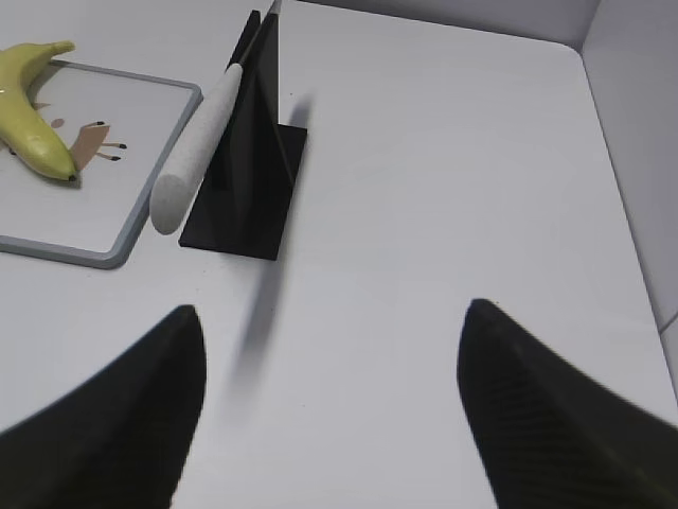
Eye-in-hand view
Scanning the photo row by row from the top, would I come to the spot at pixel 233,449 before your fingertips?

No.

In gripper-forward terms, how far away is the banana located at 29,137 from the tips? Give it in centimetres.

32.0 centimetres.

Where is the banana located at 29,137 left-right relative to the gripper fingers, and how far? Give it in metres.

0.239 metres to the left, more or less.

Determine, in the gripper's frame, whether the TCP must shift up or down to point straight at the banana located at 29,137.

You'd move down.

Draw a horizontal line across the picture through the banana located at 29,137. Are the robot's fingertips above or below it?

The robot's fingertips appear below the banana located at 29,137 in the picture.

